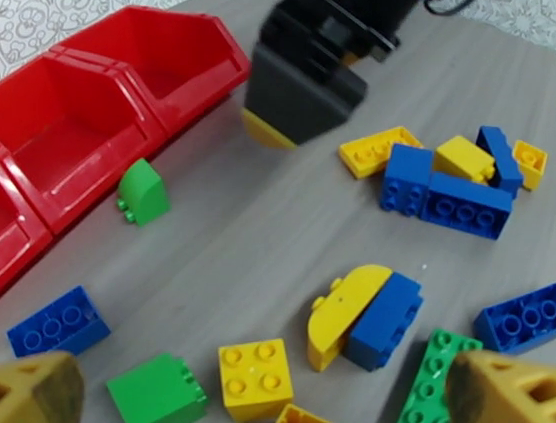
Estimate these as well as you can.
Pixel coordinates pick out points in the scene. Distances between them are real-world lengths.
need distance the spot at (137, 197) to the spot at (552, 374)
27.4 cm.
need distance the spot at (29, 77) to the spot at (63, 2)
21.8 cm.
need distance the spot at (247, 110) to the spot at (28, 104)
28.0 cm.
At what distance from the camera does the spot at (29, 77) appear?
34.7 cm.
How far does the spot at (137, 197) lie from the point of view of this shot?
28.8 cm.
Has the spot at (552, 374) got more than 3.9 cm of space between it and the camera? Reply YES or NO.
YES.
